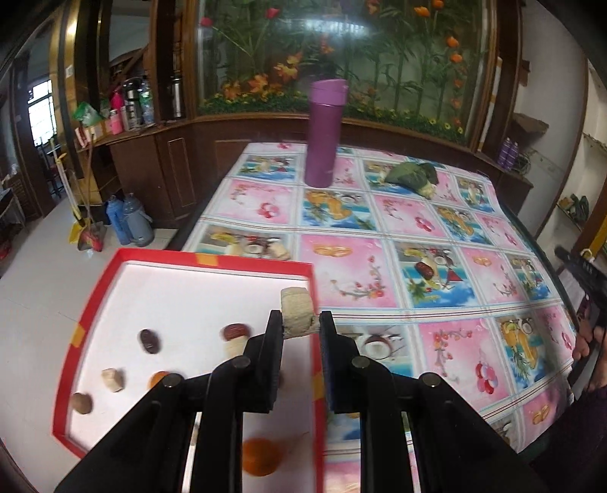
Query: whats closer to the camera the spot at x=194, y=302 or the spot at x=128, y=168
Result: the spot at x=194, y=302
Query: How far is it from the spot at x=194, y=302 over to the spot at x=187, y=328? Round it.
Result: 0.03 m
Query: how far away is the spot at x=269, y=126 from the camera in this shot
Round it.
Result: 1.15 m
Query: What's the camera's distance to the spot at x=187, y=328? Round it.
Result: 0.22 m
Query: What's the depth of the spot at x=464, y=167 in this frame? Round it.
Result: 1.19 m
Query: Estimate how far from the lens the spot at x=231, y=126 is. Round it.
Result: 1.15 m
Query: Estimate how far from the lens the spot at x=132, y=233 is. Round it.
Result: 1.29 m
